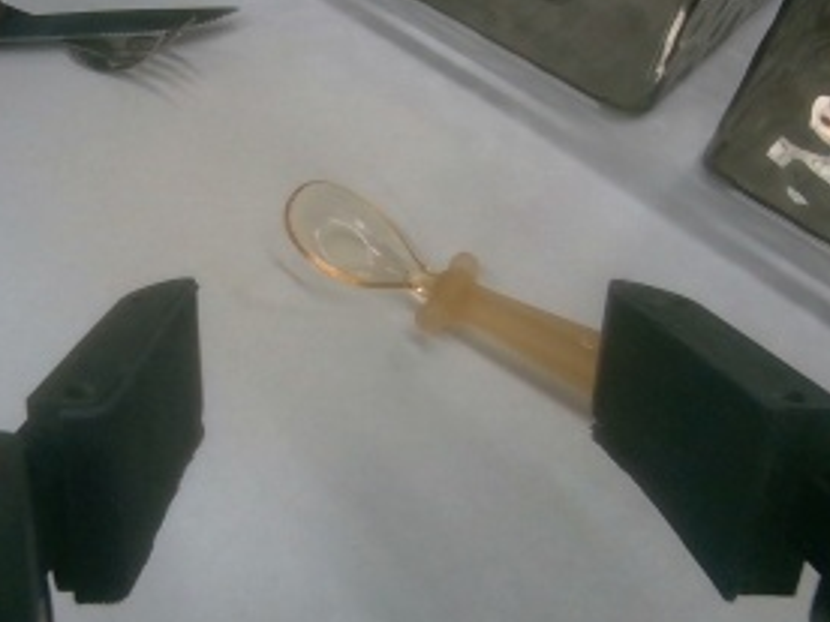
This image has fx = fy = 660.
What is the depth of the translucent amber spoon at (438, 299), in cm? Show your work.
True size ≈ 2.4 cm
Endpoints: (424, 326), (462, 254)
Size in the image = sqrt((462 - 424)^2 + (326 - 254)^2) = 81 px
Distance = focal length * true size / size in the image = 660 * 2.4 / 81 = 19.6 cm
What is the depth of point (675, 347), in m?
0.080
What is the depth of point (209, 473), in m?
0.174
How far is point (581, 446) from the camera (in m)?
0.170
